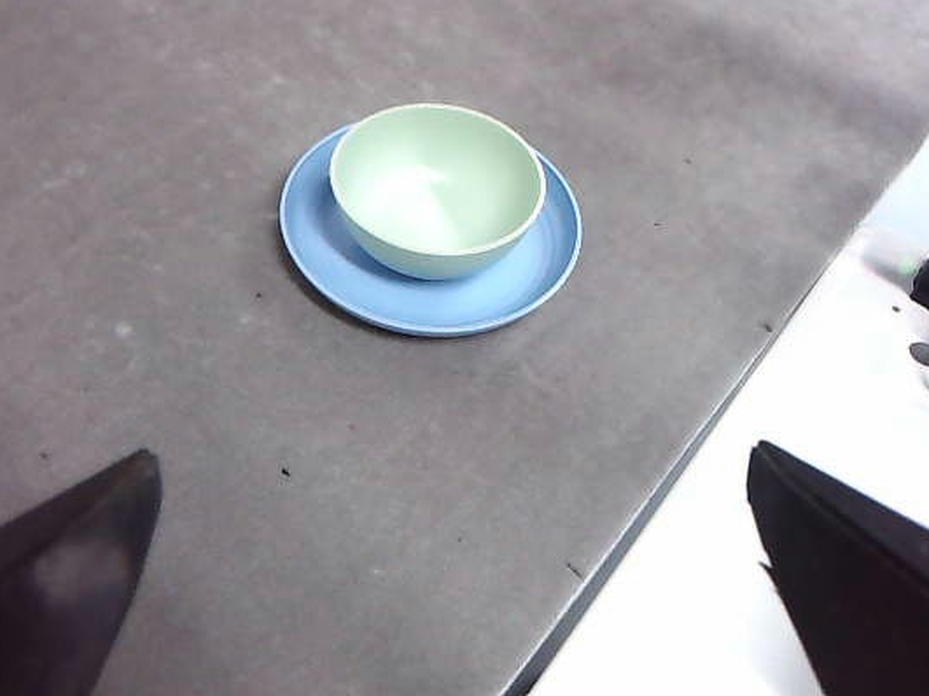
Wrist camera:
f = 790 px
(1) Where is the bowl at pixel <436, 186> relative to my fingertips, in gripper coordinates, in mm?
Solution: left by 16, down by 64 and forward by 441
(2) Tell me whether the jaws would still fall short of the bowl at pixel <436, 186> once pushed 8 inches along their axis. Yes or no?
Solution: Yes.
